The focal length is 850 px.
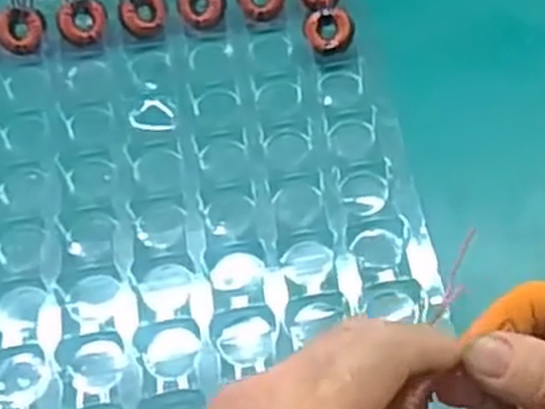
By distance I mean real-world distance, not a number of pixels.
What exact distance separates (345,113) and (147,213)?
0.380 ft

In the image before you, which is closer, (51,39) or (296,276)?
(296,276)

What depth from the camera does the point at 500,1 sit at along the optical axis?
497 mm

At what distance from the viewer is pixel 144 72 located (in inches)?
18.95

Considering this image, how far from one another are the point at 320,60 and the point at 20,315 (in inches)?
7.95

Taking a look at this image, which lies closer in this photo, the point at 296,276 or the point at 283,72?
the point at 296,276

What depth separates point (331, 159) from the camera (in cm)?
43.8

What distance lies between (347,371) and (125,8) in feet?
0.987

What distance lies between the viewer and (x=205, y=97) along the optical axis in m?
0.463

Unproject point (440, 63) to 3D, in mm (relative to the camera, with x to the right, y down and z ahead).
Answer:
(95, -79, 467)

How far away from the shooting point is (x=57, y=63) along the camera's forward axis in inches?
19.03

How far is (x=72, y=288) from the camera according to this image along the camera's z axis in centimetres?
41.4

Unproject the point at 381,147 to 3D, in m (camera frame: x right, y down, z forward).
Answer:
(0.057, -0.030, 0.431)

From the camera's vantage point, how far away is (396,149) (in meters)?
0.427

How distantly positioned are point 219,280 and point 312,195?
2.51 inches

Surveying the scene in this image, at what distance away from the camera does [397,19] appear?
18.99 inches

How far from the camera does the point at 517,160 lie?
438 mm

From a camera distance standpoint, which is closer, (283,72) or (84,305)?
(84,305)

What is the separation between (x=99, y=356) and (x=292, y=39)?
0.201 m

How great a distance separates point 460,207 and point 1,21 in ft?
0.903

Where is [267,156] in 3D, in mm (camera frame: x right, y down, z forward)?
(-2, -25, 442)
